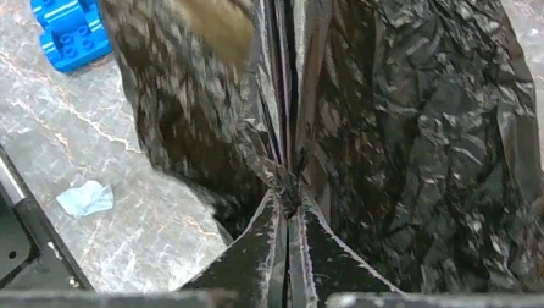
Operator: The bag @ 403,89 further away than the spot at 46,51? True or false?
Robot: False.
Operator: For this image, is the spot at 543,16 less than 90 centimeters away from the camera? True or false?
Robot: True.
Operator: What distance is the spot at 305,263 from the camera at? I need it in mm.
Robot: I'd say 93 millimeters.
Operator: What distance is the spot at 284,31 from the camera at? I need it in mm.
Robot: Somewhere near 123 millimeters.
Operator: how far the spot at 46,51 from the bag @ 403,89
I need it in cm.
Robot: Around 36.9 centimeters.
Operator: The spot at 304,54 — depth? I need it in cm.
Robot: 12.4 centimeters or so.
